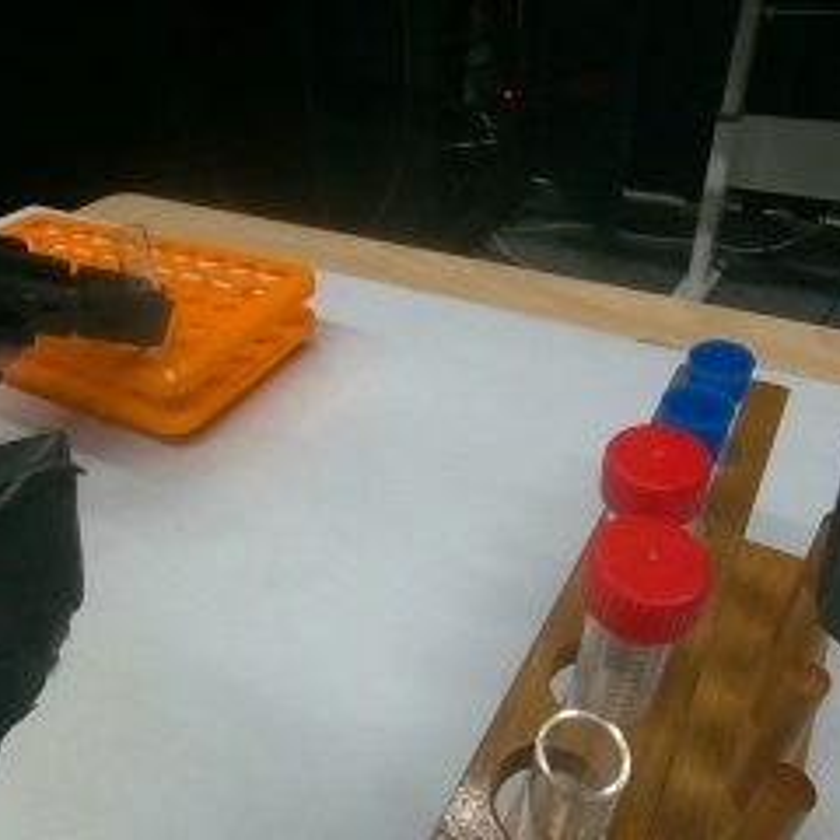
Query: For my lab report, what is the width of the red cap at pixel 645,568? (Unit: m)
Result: 0.020 m
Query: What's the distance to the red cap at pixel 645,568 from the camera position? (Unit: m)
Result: 0.129 m
